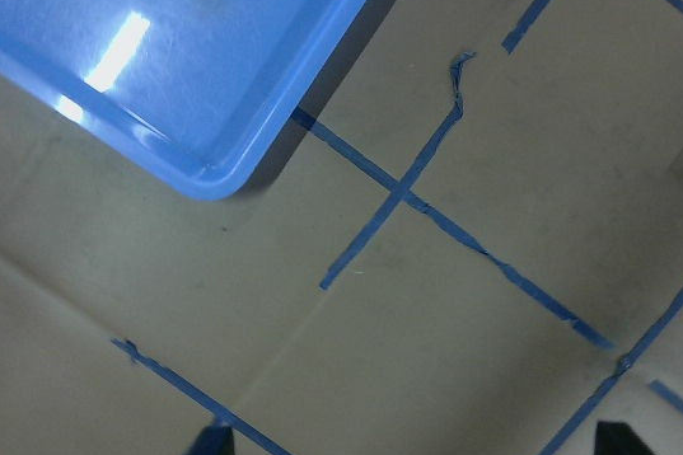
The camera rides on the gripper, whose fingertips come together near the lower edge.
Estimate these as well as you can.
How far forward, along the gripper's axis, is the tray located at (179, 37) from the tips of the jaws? 31.5 centimeters
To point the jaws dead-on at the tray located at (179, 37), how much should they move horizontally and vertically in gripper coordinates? Left 15.7 centimeters, up 16.8 centimeters
